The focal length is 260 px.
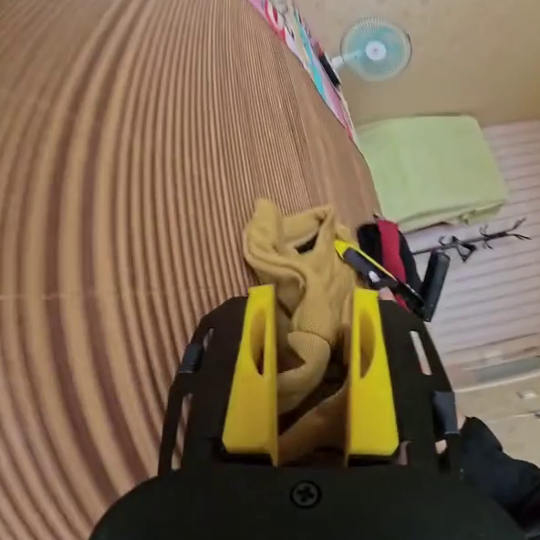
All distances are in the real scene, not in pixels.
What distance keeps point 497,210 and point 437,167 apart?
2.616ft

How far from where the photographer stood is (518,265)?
6.128 feet

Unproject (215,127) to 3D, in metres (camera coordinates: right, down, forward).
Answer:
(-0.064, -0.155, 0.260)

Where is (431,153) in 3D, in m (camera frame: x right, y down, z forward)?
(1.496, -1.172, 2.021)

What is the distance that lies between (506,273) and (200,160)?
10.035 ft

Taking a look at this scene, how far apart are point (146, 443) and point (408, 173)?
2619 millimetres

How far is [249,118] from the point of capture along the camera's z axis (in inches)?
13.25

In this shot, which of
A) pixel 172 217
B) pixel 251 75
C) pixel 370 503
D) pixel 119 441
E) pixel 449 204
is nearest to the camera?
pixel 370 503

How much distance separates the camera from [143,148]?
17.2 cm

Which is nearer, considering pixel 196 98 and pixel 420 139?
pixel 196 98

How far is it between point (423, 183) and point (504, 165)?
1148mm

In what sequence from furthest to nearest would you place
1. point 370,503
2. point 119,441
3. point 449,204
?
point 449,204, point 119,441, point 370,503

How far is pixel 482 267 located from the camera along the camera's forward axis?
82.50 inches

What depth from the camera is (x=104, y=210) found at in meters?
0.138

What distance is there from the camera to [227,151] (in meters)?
0.270

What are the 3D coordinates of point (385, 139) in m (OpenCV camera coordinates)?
(1.082, -1.330, 2.207)

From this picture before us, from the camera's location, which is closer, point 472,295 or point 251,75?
point 251,75

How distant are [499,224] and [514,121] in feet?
4.347

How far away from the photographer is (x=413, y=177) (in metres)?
2.094

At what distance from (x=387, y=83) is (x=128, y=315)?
7.974ft

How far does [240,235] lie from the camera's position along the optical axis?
0.251 metres

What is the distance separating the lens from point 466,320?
2205 mm
